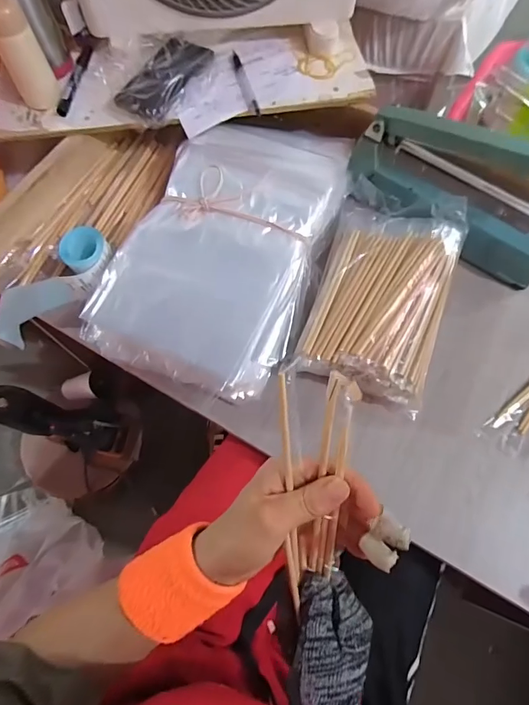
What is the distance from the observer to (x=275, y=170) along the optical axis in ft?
1.805

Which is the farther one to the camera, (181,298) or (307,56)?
(307,56)

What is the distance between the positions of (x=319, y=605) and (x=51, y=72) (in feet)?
2.325

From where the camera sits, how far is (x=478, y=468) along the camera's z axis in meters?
0.476

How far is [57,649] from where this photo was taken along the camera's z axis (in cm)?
30.0

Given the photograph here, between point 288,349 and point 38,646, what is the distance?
1.142 feet

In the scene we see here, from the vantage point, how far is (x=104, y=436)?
776mm

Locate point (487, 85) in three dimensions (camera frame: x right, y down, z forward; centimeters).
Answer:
(33.6, -40.2, 60.8)

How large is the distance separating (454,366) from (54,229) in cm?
58.2

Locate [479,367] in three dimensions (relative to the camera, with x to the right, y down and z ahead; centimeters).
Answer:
(28.0, 2.0, 52.7)

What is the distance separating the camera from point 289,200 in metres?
0.532

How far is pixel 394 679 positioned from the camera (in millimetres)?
442

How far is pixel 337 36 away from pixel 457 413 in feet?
1.889

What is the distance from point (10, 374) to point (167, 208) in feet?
2.190

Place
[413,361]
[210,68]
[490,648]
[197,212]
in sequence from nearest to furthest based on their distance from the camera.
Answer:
[413,361], [197,212], [210,68], [490,648]

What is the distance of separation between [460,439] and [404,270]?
8.53 inches

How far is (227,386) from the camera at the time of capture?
45.8 centimetres

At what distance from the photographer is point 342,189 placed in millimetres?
556

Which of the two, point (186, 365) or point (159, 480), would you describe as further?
point (159, 480)

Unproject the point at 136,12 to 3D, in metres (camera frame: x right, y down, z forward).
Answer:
(-0.177, -0.469, 0.557)

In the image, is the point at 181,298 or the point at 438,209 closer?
the point at 181,298

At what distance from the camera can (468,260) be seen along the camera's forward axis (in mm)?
563

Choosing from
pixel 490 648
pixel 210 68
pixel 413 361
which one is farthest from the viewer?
pixel 490 648
